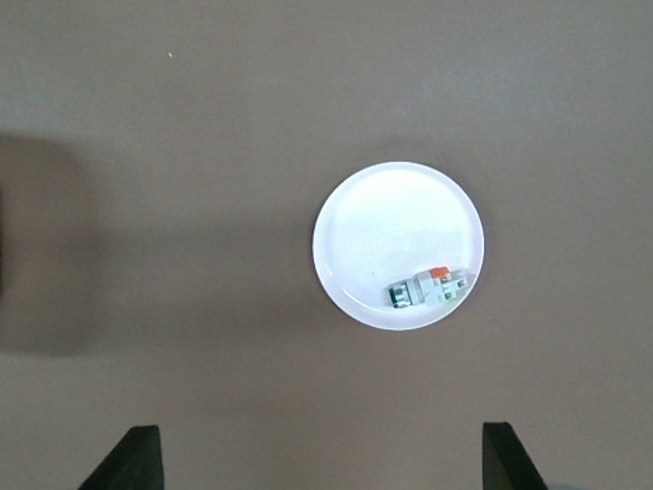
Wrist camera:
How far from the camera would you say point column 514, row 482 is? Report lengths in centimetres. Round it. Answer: Looks like 12 centimetres.
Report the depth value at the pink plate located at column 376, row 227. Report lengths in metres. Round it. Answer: The pink plate located at column 376, row 227 sits about 0.60 metres away.
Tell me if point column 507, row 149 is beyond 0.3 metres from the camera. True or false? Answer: true
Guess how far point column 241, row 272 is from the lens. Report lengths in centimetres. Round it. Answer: 62 centimetres or so.
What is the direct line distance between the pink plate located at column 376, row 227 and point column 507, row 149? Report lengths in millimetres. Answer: About 164 millimetres apart.
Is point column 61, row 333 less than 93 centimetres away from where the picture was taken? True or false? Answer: true
